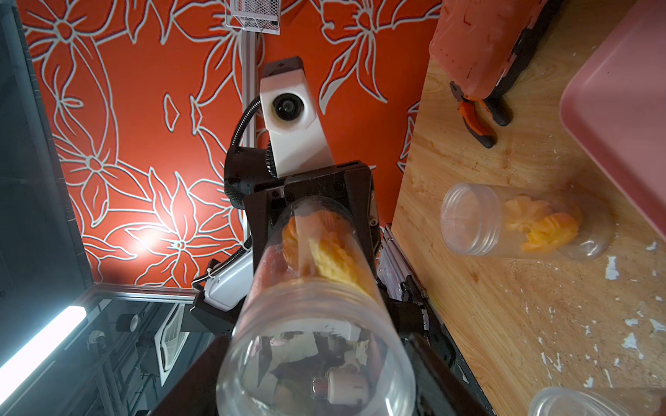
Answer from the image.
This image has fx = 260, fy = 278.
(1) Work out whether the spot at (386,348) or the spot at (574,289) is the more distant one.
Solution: the spot at (574,289)
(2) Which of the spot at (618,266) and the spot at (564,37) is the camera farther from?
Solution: the spot at (564,37)
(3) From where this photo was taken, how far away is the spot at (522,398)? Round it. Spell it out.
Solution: thirty-one centimetres
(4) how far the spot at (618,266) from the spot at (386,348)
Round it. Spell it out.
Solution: twenty-eight centimetres
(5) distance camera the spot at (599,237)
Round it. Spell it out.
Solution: twenty-five centimetres
